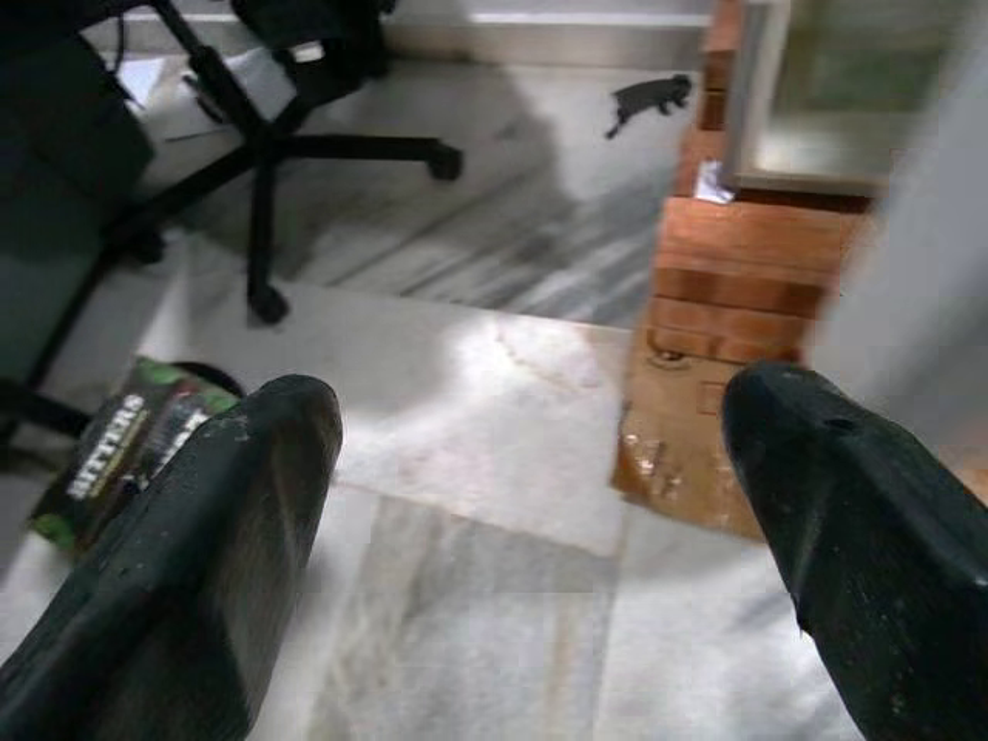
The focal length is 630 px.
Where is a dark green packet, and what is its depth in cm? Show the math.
Location: (162, 402)
Opposite edges: (35, 529), (192, 375)
Size in pixels = sqrt((192 - 35)^2 + (529 - 375)^2) = 220 px
Physical size ≈ 23.8 cm
Distance from the camera = focal length * physical size / size in pixels = 630 * 23.8 / 220 = 68.2 cm
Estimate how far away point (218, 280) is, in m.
1.014
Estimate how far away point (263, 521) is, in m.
0.070
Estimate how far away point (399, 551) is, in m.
0.777
